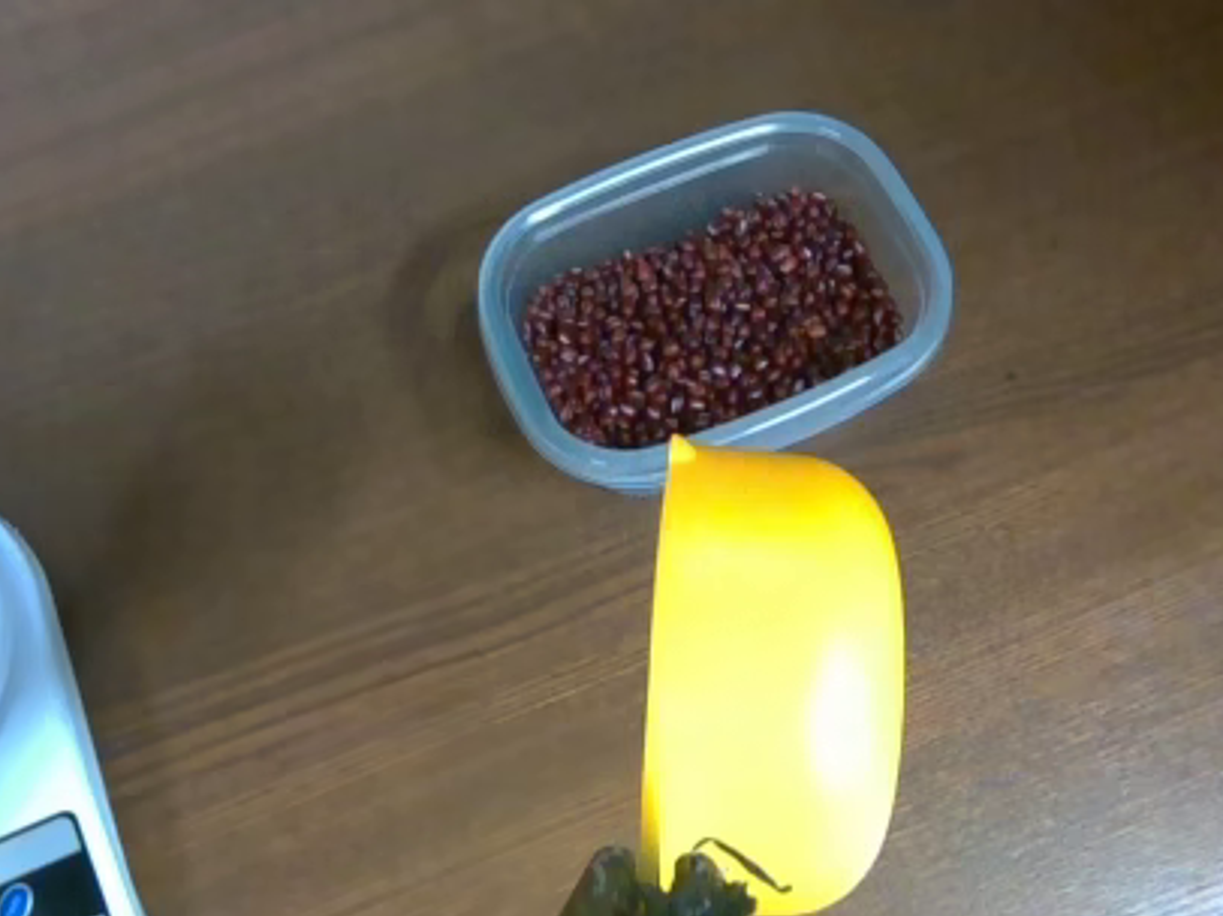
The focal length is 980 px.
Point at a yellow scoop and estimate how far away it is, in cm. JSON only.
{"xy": [775, 697], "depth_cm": 9.6}
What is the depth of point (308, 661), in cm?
38.0
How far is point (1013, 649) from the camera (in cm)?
37.6
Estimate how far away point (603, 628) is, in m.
0.382
